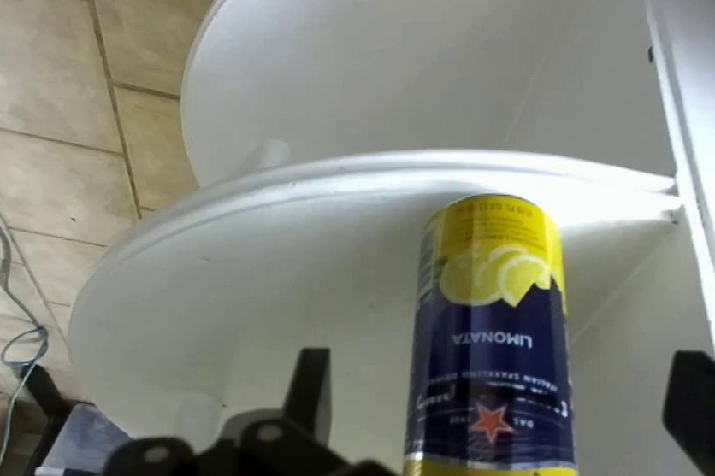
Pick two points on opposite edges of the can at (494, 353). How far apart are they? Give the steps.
Actual span ≈ 5.3 cm
Edge pixels: (412, 356), (567, 352)
Apparent span = √((567 − 412)² + (356 − 352)²) = 155 px
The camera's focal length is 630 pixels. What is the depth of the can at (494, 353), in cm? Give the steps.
Distance = focal length × actual span ÷ apparent span = 630 × 5.3 ÷ 155 = 21.5 cm
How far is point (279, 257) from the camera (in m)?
0.301
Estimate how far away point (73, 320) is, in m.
0.381
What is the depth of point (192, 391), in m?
0.444
